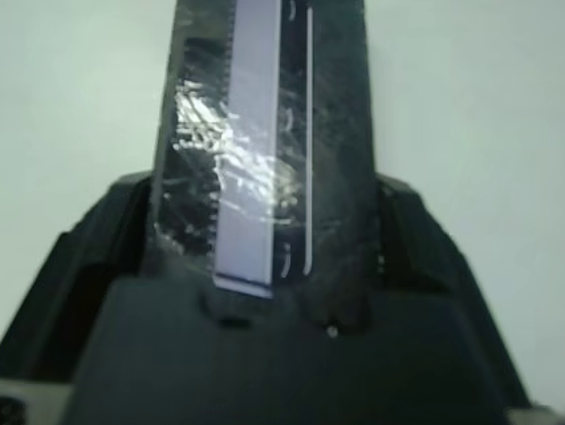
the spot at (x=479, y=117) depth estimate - 0.157 meters
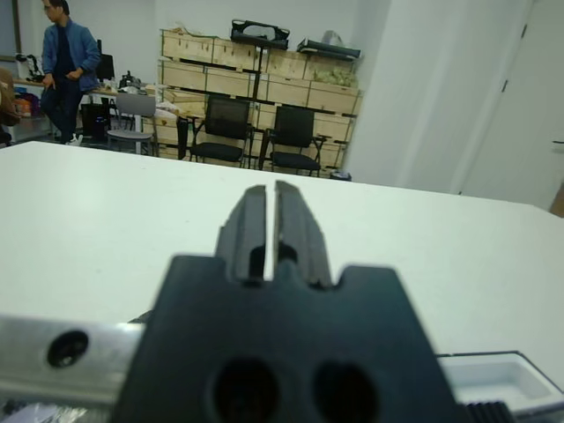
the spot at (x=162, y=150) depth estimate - 2.457 meters
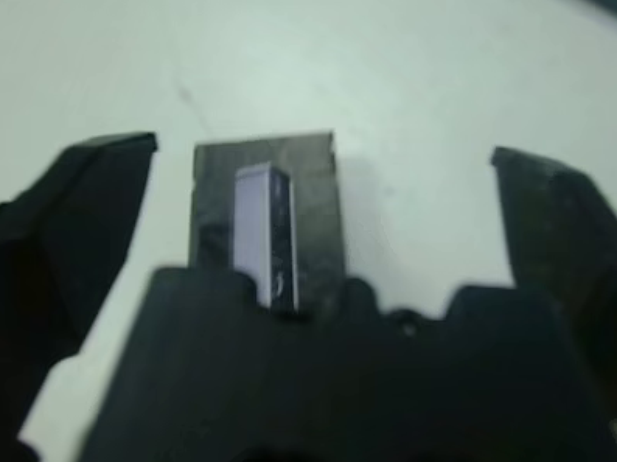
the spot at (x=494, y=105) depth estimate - 0.190 meters
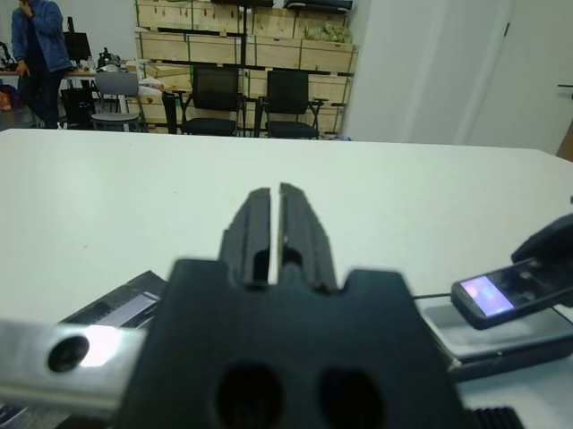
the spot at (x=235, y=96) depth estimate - 2.218 meters
